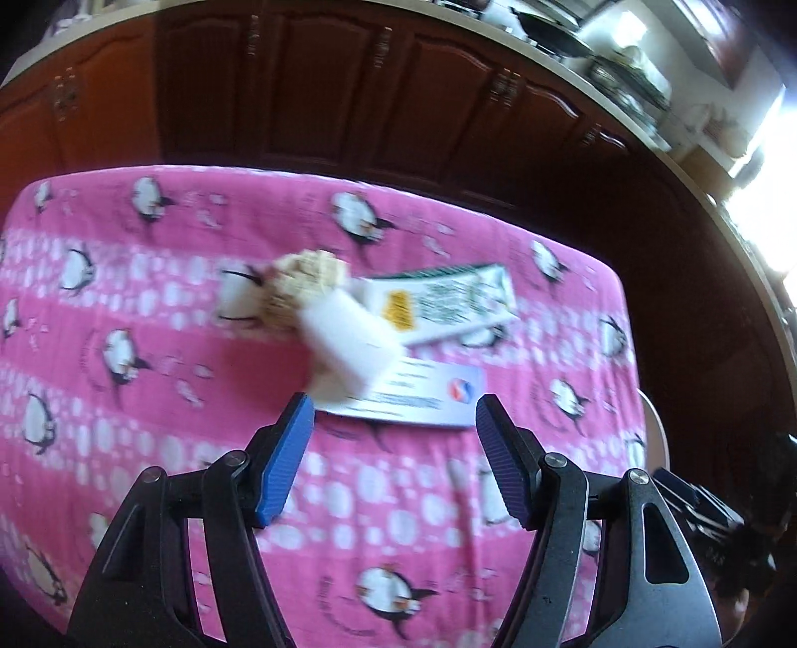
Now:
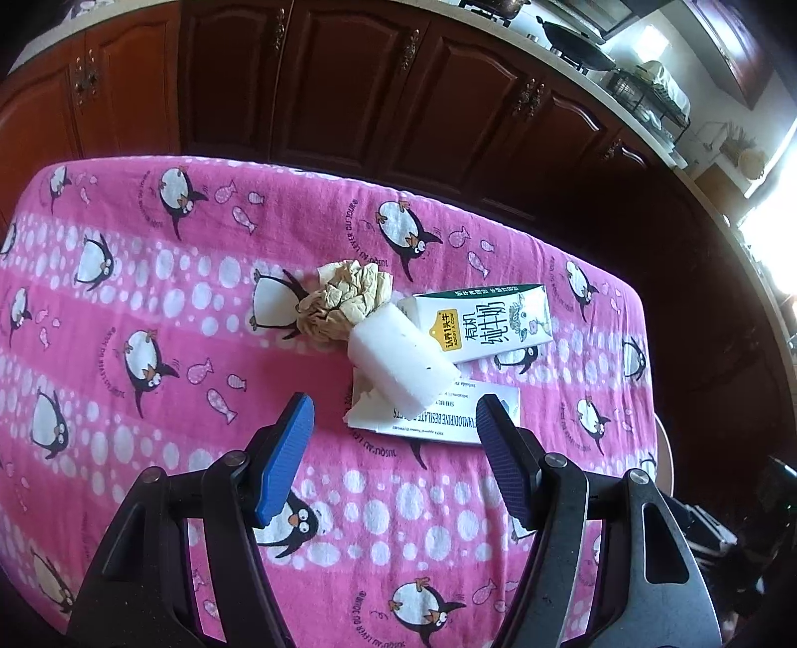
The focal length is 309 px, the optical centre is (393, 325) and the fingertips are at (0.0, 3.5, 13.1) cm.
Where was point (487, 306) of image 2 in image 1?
[443, 287]
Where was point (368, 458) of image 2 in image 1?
[326, 440]
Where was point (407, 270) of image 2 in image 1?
[363, 257]
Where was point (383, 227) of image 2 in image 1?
[338, 217]
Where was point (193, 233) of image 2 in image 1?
[164, 236]
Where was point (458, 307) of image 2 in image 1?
[411, 289]
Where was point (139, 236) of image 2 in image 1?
[116, 242]
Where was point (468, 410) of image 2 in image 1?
[430, 392]
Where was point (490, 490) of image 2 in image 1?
[457, 472]
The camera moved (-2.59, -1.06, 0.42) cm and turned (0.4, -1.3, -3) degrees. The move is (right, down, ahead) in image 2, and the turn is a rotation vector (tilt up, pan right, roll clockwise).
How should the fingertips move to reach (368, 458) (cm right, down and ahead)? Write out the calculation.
In image 1: (326, 440)
Lens distortion: too large to triangulate
Depth: about 18.3 cm
Right of the camera: about -1.6 cm
Down from the camera: about 8.4 cm
Offset = (right, down, depth) - fingertips = (-1.6, 8.4, 18.3) - (0.0, 3.5, 13.1) = (-1.6, 4.9, 5.2) cm
Between the fingers? no
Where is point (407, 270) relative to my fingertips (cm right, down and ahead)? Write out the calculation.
In image 1: (363, 257)
Lens distortion: small
Without the rotation = (363, 257) rotated by (-0.4, 1.3, 3) degrees = (374, 258)
Shift in x = 374 - 407 = -33 px
Pixels from centre = 374 - 393 = -19 px
Depth = (focal length * move right - pixels from centre * move ahead) / shift = (309 * (-2.59) - (-19) * 0.42) / (-33) = (-800.31 - (-7.98)) / (-33) = -792.33 / (-33) = 24.0 cm
Right of the camera = (x - centre x) * depth / focal length = (407 - 393) * 24.0 / 309 = 1.1 cm
Down from the camera = (y - centre y) * depth / focal length = (270 - 325) * 24.0 / 309 = -4.3 cm
Offset = (right, down, depth) - fingertips = (1.1, -4.3, 24.0) - (0.0, 3.5, 13.1) = (1.1, -7.8, 10.9) cm
Between the fingers? no
